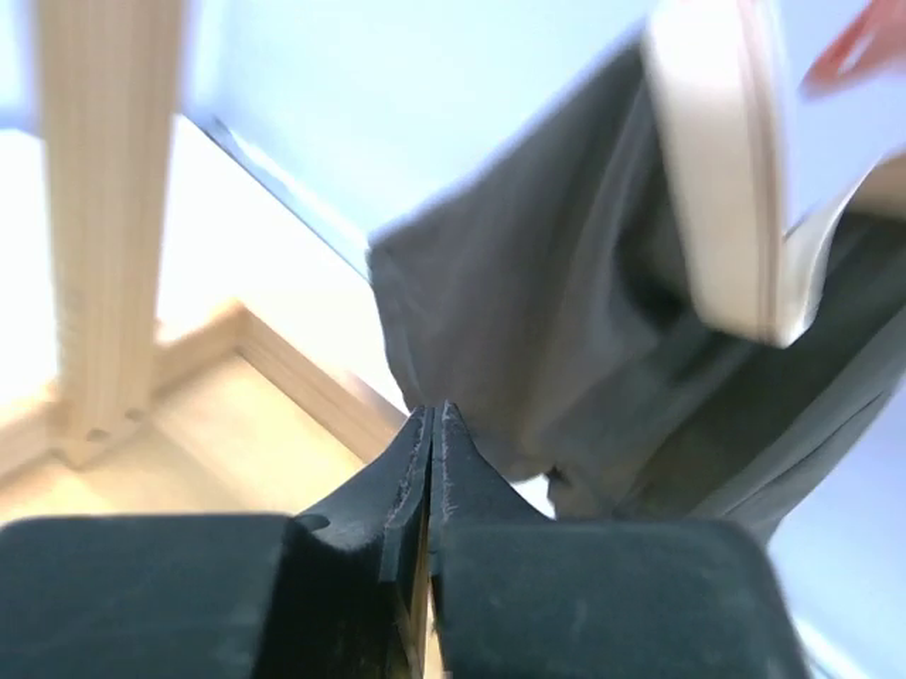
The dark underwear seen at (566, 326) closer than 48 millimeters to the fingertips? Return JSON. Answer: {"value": false}
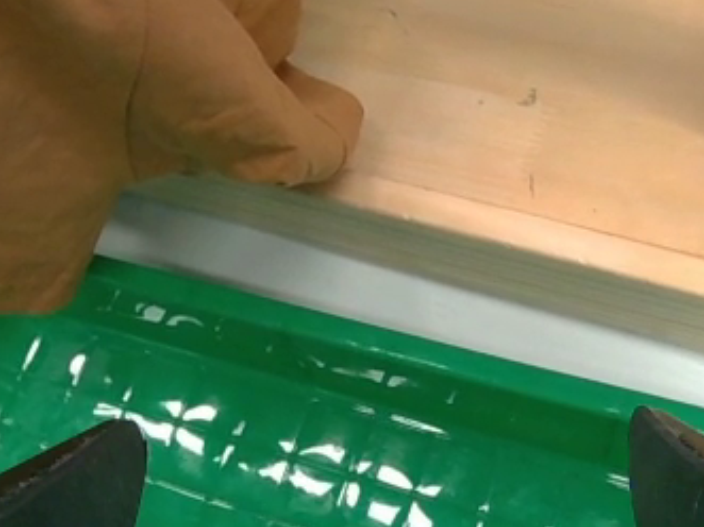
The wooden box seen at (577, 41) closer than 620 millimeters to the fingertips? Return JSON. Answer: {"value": true}
